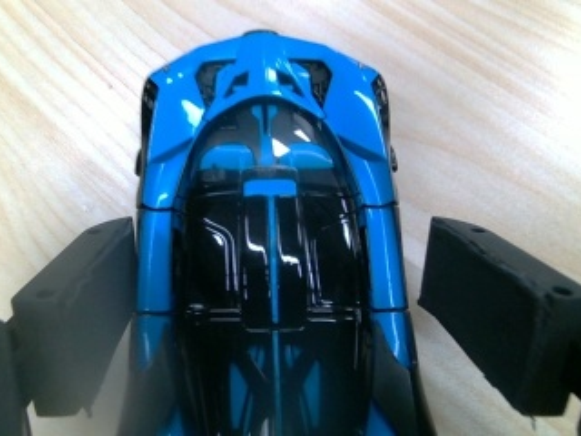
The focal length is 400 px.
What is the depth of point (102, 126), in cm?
13.3
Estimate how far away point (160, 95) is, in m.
0.09
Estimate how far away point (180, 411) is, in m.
0.07
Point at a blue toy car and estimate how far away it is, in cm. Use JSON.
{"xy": [275, 347], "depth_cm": 7.4}
